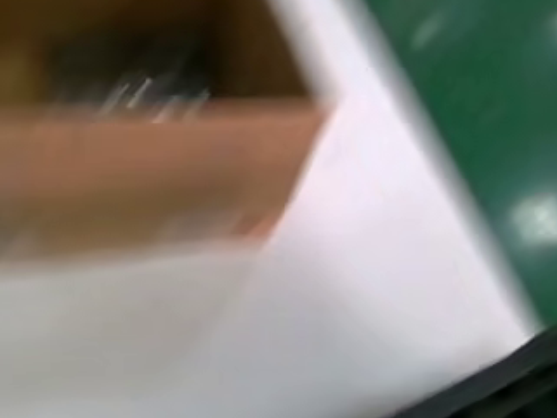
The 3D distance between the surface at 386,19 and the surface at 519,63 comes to 17.2 inches.
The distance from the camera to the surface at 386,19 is 82.0 inches.
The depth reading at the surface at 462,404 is 15.0 inches.
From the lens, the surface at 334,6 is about 32.7 inches away.
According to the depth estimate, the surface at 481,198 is 69.4 inches from the camera.
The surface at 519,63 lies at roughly 84.2 inches from the camera.
